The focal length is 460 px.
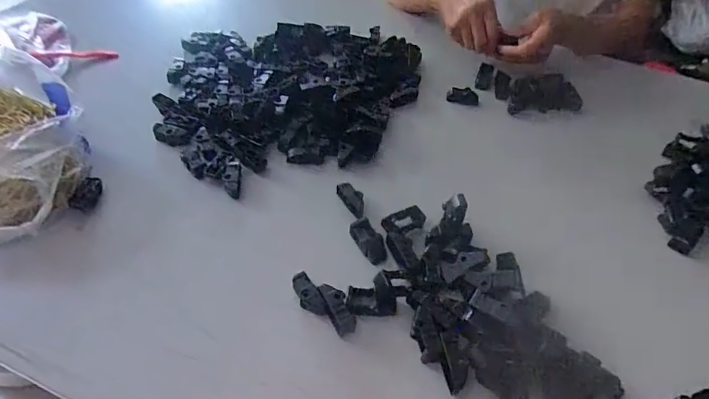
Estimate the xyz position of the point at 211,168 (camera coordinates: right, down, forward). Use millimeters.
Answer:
(-164, -35, 525)

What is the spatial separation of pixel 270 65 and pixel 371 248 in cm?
32.4

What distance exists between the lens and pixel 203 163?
20.88 inches

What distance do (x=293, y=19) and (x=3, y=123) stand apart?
0.466 m

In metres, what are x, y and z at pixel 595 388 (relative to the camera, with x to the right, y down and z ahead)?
(0.206, 0.162, 0.394)

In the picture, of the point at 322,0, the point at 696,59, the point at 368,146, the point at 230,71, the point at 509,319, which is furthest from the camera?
the point at 696,59

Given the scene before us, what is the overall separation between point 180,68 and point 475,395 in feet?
1.815

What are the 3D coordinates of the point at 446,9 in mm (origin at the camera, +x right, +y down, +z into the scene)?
(144, -296, 715)

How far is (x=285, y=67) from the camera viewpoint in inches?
25.85

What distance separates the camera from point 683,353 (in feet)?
1.587

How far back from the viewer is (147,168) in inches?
20.76

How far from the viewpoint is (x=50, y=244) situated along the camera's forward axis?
0.455 metres

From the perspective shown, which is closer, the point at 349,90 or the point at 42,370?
the point at 42,370

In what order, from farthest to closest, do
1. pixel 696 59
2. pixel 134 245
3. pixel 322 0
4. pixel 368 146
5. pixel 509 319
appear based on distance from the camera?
pixel 696 59 > pixel 322 0 > pixel 368 146 > pixel 134 245 > pixel 509 319

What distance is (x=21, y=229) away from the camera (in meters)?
0.434

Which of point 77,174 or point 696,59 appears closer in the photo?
point 77,174

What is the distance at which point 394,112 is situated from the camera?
0.626 metres

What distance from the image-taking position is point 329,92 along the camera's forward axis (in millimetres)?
586

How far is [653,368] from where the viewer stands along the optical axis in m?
0.469

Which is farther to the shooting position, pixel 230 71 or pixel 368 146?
pixel 230 71

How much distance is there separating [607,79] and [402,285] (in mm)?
462

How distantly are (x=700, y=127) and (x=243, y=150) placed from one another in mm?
650

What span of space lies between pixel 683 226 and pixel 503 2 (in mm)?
474
